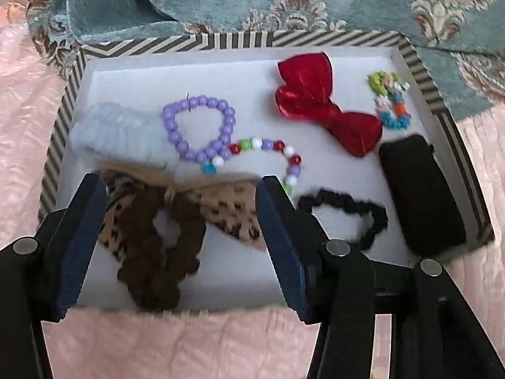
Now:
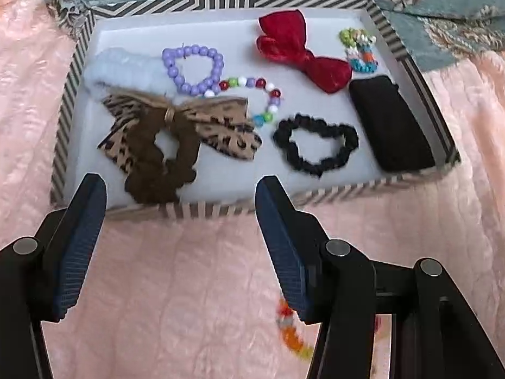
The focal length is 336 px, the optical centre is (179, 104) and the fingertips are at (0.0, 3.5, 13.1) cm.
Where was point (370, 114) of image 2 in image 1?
[400, 184]
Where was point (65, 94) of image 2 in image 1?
[51, 148]
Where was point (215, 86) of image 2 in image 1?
[224, 150]
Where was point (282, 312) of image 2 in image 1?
out of view
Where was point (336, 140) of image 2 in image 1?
[363, 218]
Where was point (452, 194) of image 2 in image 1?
[479, 268]
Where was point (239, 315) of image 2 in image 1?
out of view
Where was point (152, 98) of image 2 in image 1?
[150, 173]
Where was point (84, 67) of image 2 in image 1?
[73, 121]
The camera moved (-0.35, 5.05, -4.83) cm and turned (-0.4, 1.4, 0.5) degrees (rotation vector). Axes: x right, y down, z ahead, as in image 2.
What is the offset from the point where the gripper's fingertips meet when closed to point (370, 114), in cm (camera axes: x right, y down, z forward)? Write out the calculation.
Same point in image 1: (400, 184)
Lens distortion: too large to triangulate
Estimated depth ≈ 26.3 cm
Right of the camera ≈ 16.9 cm
Down from the camera ≈ 0.9 cm
From the fingertips = (right, down, depth) − fingertips = (16.9, 0.9, 26.3) − (0.0, 3.5, 13.1) = (16.9, -2.6, 13.2) cm
Between the fingers? no
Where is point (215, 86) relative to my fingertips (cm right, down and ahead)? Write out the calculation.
Same point in image 1: (224, 150)
Lens distortion: small
With the camera's turn undone = (224, 150) rotated by (0.4, -1.4, -0.5) degrees = (216, 147)
Parallax in y = 147 − 86 = 61 px
Pixels from centre = 147 − 104 = 43 px
Depth = (focal length × move down − pixels from centre × move ahead) / parallax = (336 × 5.05 − 43 × (-4.83)) / 61 = (1696.8 − (-207.69)) / 61 = 1904.49 / 61 = 31.2 cm
Right of the camera = (x − centre x) × depth / focal length = (215 − 179) × 31.2 / 336 = 3.3 cm
Down from the camera = (y − centre y) × depth / focal length = (86 − 104) × 31.2 / 336 = -1.7 cm
From the fingertips = (right, down, depth) − fingertips = (3.3, -1.7, 31.2) − (0.0, 3.5, 13.1) = (3.3, -5.2, 18.1) cm
Between the fingers? no
